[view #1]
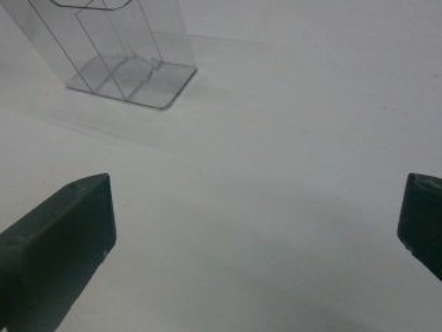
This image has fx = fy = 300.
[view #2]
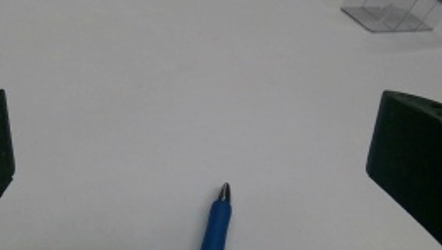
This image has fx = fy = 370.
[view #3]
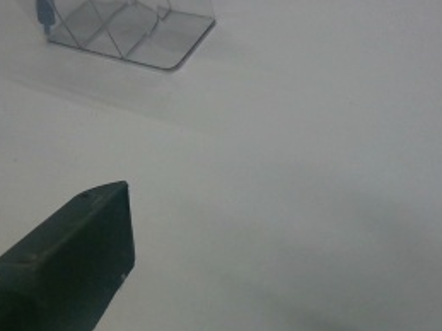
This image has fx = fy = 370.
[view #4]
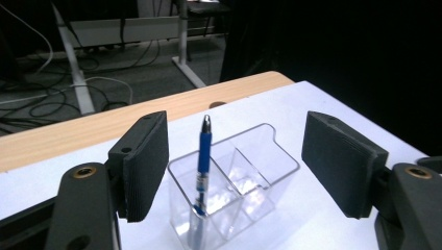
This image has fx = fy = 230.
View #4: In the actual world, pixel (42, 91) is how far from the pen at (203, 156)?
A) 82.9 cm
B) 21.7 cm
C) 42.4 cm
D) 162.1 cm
D
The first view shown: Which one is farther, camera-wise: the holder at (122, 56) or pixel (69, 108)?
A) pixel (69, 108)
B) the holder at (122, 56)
A
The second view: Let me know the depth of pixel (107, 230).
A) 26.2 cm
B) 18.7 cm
B
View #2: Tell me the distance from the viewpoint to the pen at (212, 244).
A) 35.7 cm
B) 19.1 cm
B
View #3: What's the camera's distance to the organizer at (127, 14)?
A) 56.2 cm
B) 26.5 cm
B
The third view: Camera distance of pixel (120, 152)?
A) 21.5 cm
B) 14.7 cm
A
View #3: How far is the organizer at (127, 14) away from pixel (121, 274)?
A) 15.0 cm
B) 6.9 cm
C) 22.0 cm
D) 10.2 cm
C
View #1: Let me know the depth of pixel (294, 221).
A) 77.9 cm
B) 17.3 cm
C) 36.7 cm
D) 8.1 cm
B
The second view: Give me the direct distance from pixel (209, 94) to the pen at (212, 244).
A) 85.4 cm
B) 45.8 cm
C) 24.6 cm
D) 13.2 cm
D
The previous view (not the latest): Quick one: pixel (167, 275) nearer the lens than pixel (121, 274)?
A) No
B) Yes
A
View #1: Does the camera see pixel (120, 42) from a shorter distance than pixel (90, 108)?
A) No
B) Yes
B
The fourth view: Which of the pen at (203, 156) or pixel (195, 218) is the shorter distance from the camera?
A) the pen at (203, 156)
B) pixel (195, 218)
B
